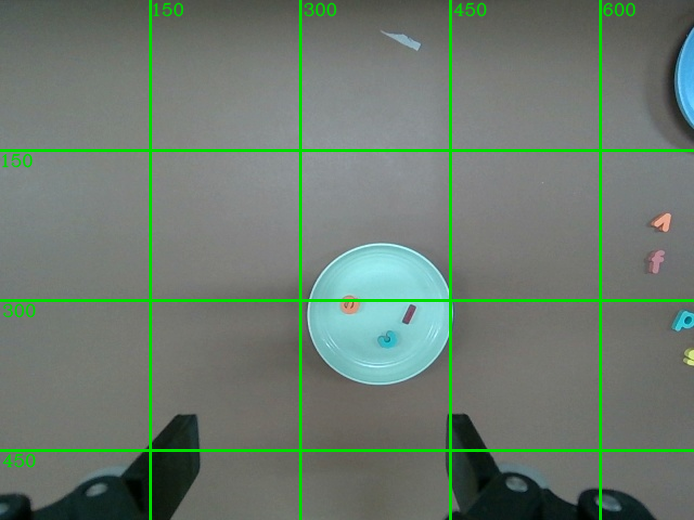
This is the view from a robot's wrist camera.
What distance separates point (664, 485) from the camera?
64.4 cm
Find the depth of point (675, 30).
55.2 cm
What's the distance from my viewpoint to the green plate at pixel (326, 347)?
58.2 cm
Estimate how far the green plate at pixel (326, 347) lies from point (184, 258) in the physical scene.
23.2 cm
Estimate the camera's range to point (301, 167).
56.7 cm
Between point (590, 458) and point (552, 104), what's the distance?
52.6 cm
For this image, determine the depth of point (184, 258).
58.0 cm
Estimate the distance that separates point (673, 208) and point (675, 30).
23.3 cm
